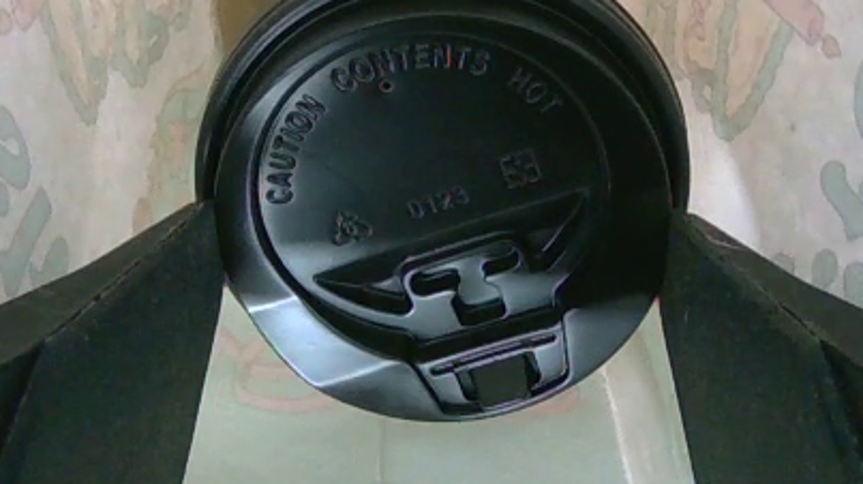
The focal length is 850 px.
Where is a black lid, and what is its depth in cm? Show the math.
Pixel: (444, 146)
Edges: (224, 254), (678, 99)
Size in pixels = √((678 - 224)² + (254 - 99)²) = 480 px
Real size ≈ 7.8 cm
Distance = focal length · real size / size in pixels = 850 · 7.8 / 480 = 13.8 cm
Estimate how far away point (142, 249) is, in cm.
11.6
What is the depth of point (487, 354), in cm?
14.3
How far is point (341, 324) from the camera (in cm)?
14.0
